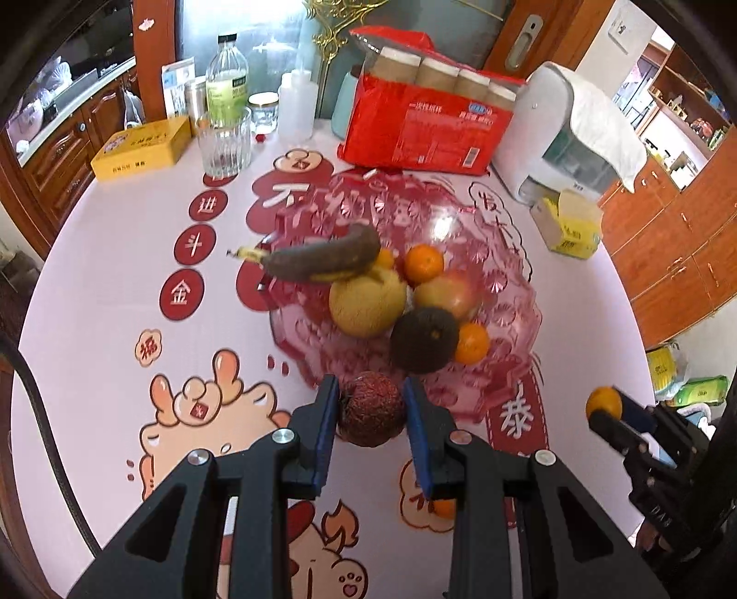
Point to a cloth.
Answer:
[603, 117]

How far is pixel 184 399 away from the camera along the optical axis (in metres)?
0.22

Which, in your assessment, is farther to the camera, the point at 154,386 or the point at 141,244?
the point at 141,244

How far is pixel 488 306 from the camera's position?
0.30m

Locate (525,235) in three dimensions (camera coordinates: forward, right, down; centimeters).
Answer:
(43.5, 28.3, -13.7)

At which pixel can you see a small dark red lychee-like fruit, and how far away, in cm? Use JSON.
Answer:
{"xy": [372, 409], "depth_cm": 10.6}

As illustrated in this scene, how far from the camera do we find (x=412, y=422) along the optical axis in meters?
0.10

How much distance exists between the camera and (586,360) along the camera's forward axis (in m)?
0.35

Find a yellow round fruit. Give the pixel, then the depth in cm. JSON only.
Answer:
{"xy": [365, 302], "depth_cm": 22.8}

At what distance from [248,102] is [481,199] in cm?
44.4

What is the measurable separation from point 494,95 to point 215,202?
1.519ft

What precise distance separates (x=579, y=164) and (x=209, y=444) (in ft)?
2.29

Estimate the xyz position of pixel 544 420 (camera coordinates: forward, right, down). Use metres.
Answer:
(0.288, 0.224, 0.136)

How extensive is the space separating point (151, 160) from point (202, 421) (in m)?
0.41

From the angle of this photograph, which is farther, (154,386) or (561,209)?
(561,209)

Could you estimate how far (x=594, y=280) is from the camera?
1.458 feet

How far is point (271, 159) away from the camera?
0.38m

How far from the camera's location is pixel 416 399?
10.0cm

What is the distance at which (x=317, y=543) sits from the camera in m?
0.19

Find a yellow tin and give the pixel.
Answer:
[142, 147]

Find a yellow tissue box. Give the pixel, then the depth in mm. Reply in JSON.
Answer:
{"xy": [569, 226], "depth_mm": 402}

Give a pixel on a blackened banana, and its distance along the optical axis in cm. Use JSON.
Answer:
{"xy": [322, 257], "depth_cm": 20.6}

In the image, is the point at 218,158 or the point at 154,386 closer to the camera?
the point at 154,386
